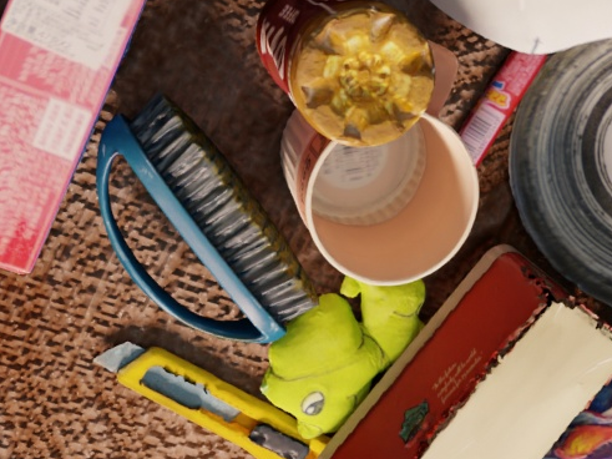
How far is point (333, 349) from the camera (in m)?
0.617
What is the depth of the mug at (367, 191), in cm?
57.4
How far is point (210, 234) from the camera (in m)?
0.553
